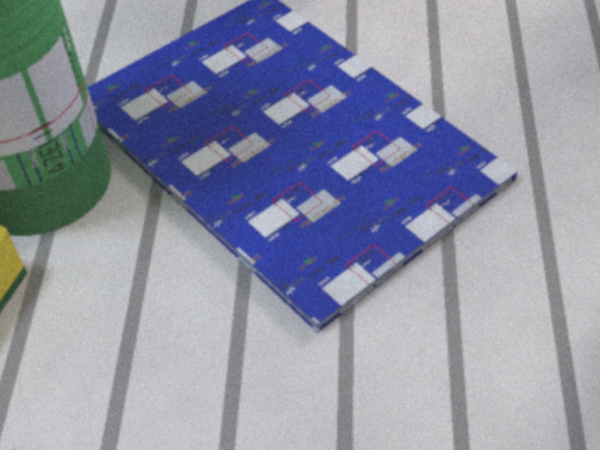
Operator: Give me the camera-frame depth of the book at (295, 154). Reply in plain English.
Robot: Along the camera's viewing axis, the book at (295, 154) is 55.0 centimetres out.
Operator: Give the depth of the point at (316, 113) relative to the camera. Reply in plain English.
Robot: The picture puts the point at (316, 113) at a depth of 57.2 centimetres.
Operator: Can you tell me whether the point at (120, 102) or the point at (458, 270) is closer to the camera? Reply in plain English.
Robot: Checking the point at (120, 102) against the point at (458, 270), the one with less depth is the point at (458, 270).
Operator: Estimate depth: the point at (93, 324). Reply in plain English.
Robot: The z-distance from the camera to the point at (93, 324) is 49.0 centimetres.
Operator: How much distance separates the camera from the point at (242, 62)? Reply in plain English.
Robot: The estimated depth of the point at (242, 62) from the camera is 60.5 centimetres.
